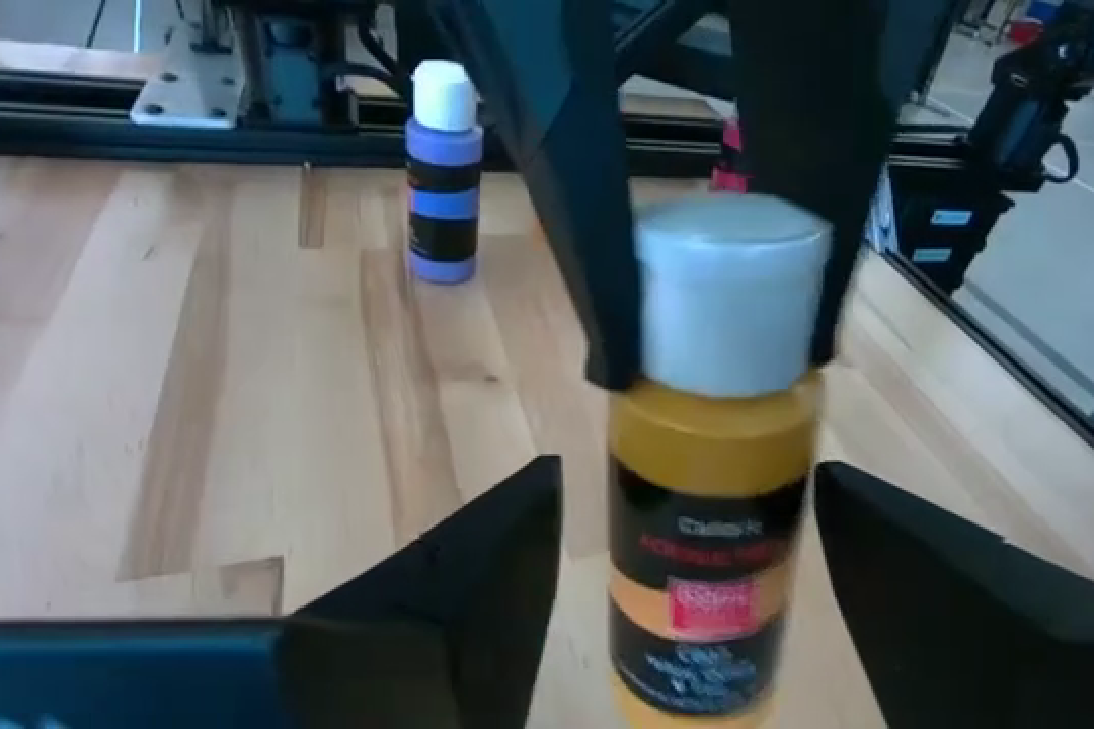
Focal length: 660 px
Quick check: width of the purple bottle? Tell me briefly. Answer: To fit around the purple bottle, the fingers should spread 3.2 centimeters.
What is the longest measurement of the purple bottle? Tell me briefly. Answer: Measured along its longest side, the purple bottle is about 10.1 centimeters.
